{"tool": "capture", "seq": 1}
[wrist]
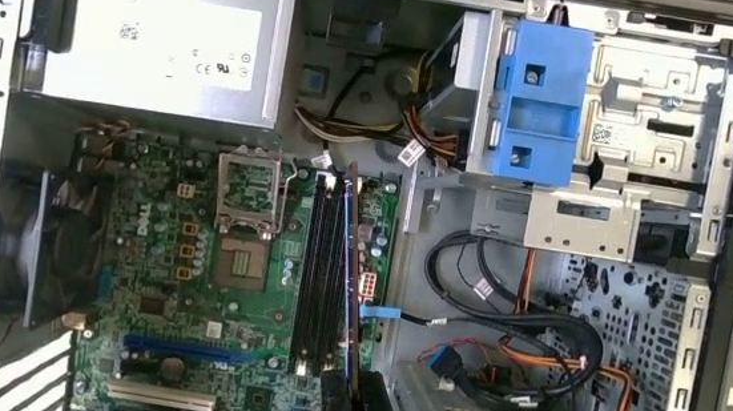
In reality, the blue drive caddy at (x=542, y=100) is 5 centimetres wide.
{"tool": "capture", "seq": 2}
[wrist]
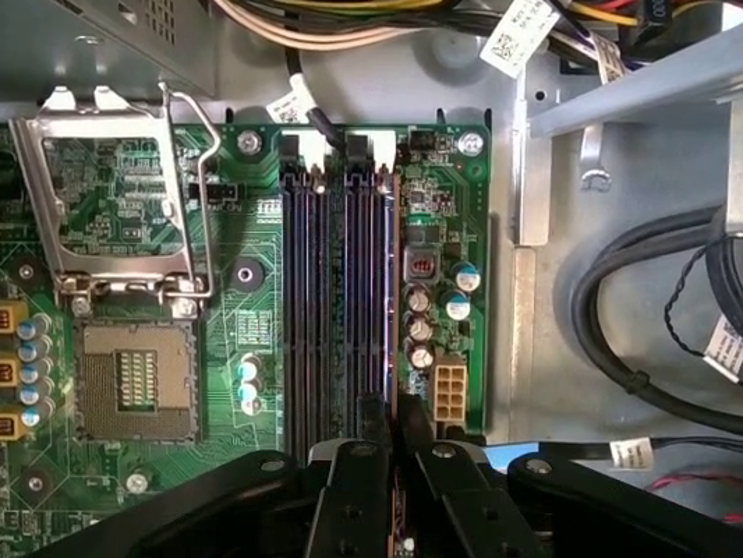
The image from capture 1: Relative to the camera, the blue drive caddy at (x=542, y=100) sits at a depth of 27 centimetres.
